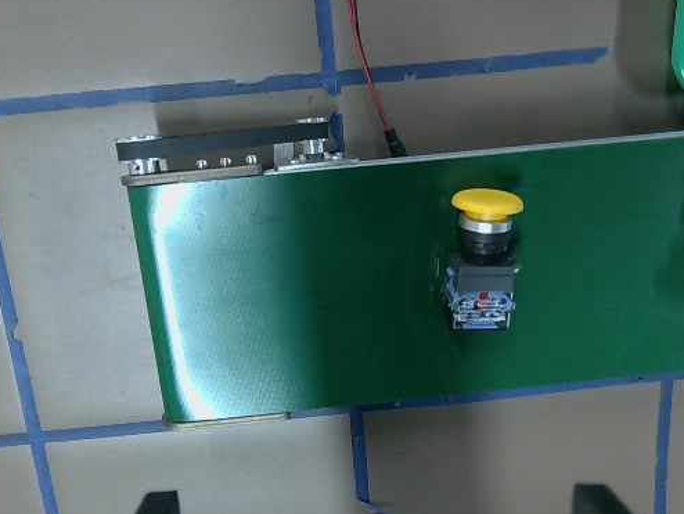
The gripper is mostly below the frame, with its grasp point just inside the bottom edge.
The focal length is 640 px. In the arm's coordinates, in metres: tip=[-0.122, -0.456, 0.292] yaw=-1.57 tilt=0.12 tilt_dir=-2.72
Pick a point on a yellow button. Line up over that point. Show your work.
Yellow button: pixel (488, 205)
Going straight down, the gripper lands at: (324, 283)
Gap right in the picture: about 0.090 m
Gap up in the picture: about 0.046 m
Picture right, in the arm's axes = (cos(yaw), sin(yaw)) = (cos(-1.57), sin(-1.57)) = (0.001, -1.000)
Picture up, in the arm's axes = (-sin(yaw), cos(yaw)) = (1.000, 0.001)
Move = gap right * picture right + gap up * picture up = 0.090 * (0.001, -1.000) + 0.046 * (1.000, 0.001) = (0.046, -0.090) m
New position = tip + move = (-0.122, -0.456) + (0.046, -0.090) = (-0.076, -0.546) m
Length of the move = sqrt(0.046^2 + (-0.090)^2) = 0.101 m
Already lined up (within 0.02 m)? 0.101 >= 0.02, so no
